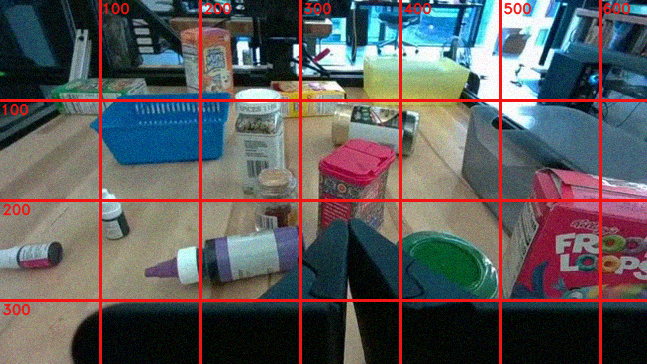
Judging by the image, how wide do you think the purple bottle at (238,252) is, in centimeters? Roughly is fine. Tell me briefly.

Best guess: 3 centimeters.

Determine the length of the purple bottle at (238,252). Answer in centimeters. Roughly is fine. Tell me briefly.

close to 12 centimeters

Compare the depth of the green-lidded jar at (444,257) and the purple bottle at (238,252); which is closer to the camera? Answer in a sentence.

The green-lidded jar is closest.

